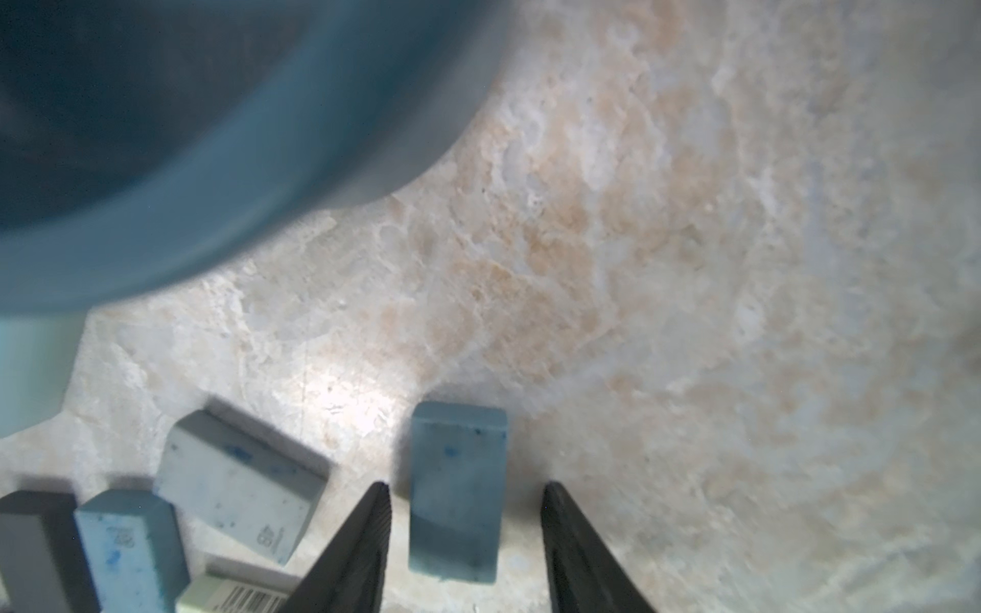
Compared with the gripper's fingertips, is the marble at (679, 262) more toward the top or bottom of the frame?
top

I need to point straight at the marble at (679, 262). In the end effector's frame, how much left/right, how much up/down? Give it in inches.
right: 2.0 / up: 2.3

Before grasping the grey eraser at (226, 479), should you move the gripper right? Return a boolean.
false

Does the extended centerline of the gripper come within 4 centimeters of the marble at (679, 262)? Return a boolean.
false

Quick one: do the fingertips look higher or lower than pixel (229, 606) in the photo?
higher

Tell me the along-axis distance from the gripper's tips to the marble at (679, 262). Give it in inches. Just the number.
0.6

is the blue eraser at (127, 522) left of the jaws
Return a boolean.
true

